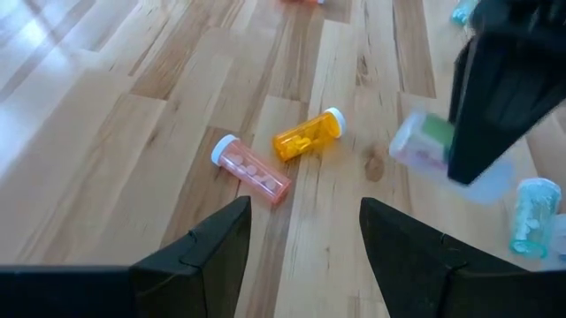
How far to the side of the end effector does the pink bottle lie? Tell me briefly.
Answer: Close to 51mm to the left.
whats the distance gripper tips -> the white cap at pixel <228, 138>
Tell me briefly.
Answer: approx 134mm
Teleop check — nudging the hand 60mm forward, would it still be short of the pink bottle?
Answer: Yep
